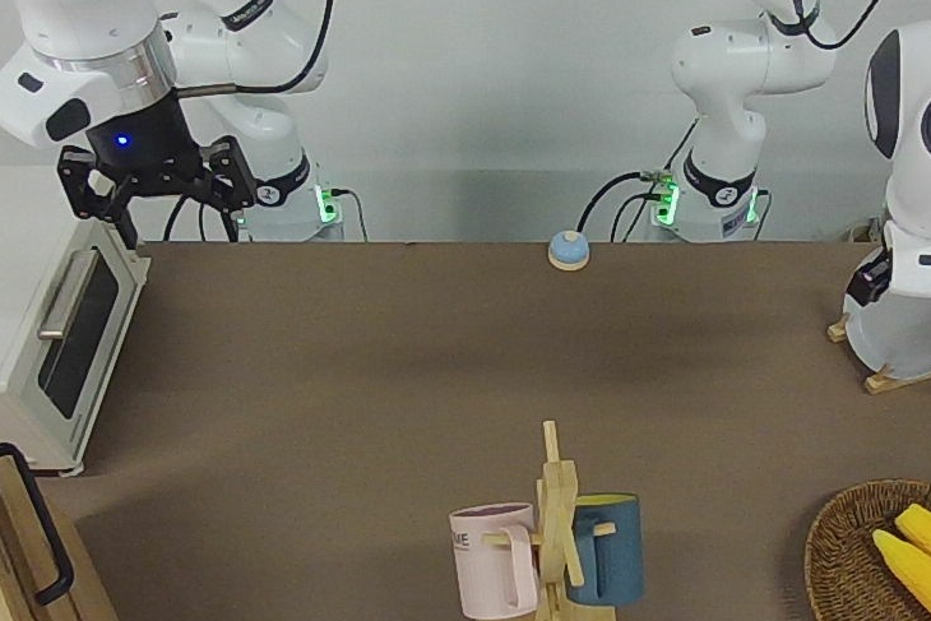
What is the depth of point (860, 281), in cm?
84.3
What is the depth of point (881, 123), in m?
0.677
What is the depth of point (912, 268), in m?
0.733
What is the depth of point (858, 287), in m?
0.857
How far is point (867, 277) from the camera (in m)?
0.834
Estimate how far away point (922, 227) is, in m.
0.704
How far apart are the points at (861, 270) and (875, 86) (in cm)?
21.8
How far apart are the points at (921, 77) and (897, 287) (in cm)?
19.2
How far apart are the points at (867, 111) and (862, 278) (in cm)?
18.6
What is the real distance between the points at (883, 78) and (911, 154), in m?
0.084
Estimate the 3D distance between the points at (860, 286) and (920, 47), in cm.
27.1
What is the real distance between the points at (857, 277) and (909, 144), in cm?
22.4
